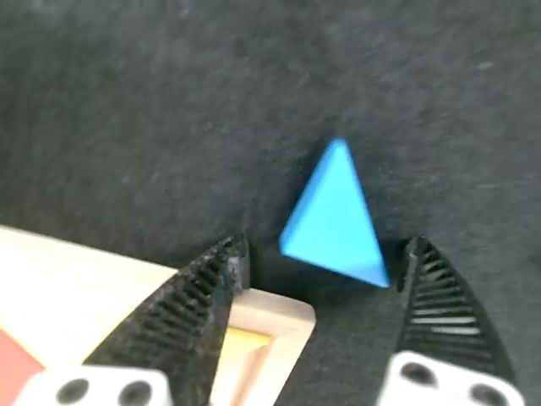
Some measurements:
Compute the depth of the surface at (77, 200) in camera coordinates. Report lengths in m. 0.118
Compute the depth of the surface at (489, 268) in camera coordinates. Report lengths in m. 0.133
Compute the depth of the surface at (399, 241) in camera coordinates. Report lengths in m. 0.127
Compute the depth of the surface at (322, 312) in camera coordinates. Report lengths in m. 0.142
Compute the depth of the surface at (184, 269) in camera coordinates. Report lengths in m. 0.108
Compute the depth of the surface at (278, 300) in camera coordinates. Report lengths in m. 0.135
